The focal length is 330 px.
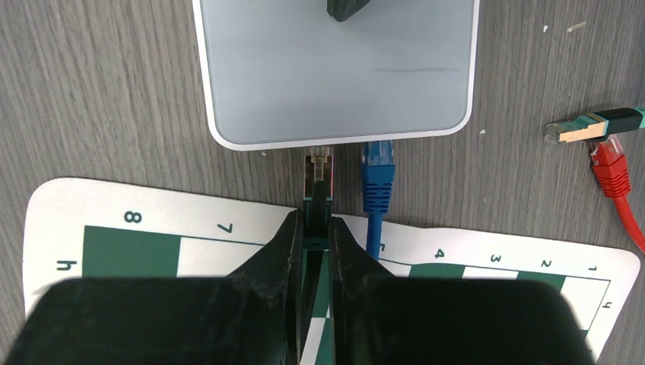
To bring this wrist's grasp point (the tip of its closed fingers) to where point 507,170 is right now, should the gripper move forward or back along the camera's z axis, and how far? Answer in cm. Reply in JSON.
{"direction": "forward", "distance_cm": 2.3}

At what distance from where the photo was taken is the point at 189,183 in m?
0.139

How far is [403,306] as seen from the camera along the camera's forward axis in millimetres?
34

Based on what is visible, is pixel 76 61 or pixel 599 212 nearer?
pixel 76 61

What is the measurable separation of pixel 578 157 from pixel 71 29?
24.3cm

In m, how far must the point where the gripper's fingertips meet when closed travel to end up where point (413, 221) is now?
0.052

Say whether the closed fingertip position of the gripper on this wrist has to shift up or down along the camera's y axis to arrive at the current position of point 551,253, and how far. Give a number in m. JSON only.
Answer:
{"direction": "down", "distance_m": 0.025}

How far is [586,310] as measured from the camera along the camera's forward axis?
0.214 m

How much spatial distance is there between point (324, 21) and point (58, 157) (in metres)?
0.113

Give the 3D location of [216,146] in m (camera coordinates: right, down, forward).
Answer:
(-0.045, -0.016, 0.137)

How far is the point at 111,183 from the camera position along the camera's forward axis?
0.432 ft

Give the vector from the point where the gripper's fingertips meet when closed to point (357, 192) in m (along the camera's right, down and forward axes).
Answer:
(0.019, -0.013, 0.008)

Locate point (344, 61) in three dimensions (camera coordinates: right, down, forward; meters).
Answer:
(0.007, -0.044, 0.118)

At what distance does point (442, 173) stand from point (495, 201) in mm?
38

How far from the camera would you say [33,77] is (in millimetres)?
118

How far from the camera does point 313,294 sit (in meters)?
0.141

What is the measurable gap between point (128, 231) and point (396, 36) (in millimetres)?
133

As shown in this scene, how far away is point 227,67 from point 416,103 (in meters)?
0.071

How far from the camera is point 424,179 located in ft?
0.534

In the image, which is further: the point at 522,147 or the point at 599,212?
the point at 599,212

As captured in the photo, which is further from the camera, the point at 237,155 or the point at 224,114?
the point at 237,155

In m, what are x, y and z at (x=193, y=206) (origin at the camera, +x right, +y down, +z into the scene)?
(-0.056, 0.010, 0.141)

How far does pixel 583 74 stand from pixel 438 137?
8.5cm

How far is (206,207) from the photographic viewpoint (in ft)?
0.467

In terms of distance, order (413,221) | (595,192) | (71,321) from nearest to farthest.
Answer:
(71,321)
(413,221)
(595,192)

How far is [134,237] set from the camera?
13.9 cm

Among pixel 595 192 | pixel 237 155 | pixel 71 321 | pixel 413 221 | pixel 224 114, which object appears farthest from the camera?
pixel 595 192
